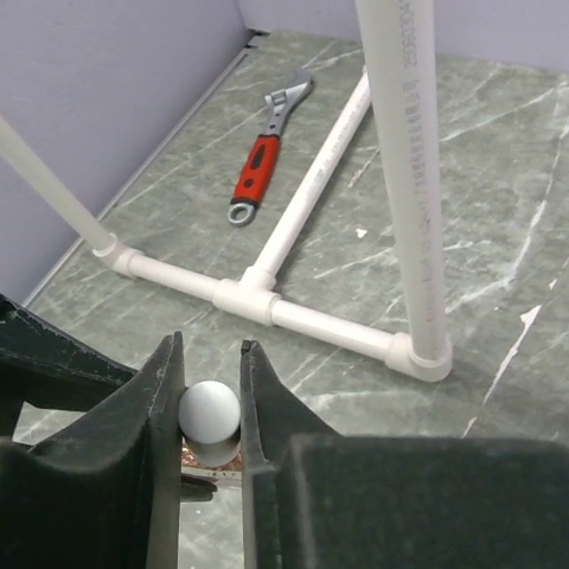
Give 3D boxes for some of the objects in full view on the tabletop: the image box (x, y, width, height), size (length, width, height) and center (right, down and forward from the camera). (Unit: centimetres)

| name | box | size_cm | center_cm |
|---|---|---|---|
| red adjustable wrench | [228, 68, 86, 158] | [24.4, 5.0, 1.6] | [-1.9, -17.8, 64.9] |

